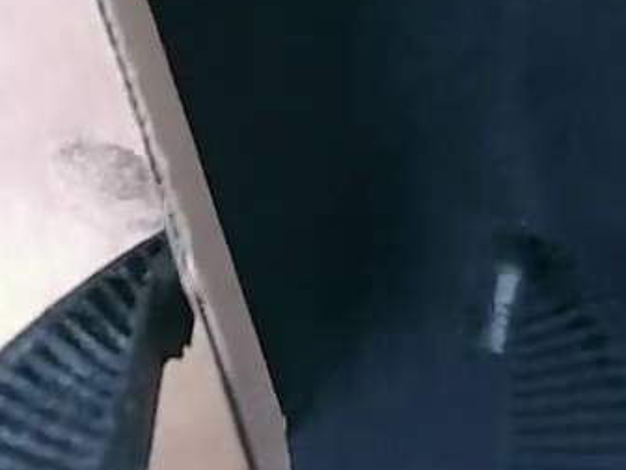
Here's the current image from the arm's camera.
Nearer to camera: point [218, 86], or point [544, 387]? Use a full sentence. Answer: Of point [218, 86] and point [544, 387], the camera is closer to point [544, 387].
Point [358, 304] is how far from the camera? Use a full sentence. Answer: From where the picture was taken, point [358, 304] is about 14.8 cm away.
Could you estimate how far point [571, 429] is from the camera? Use a full sentence. Answer: The distance from the camera to point [571, 429] comes out to 9.4 cm.
Camera distance of point [334, 161]? Use a full sentence. Answer: The depth of point [334, 161] is 14.1 cm.
What's the as-the-crow-flies distance from point [544, 387] to point [334, 161]? Use a full sentence. Answer: Between point [544, 387] and point [334, 161], the distance is 5.5 cm.
distance from camera to point [423, 193]? Use a full sentence. Answer: In camera coordinates, point [423, 193] has a depth of 14.3 cm.
Camera distance of point [397, 304]? Use a full sentence. Answer: As far as I can tell, point [397, 304] is 14.9 cm from the camera.
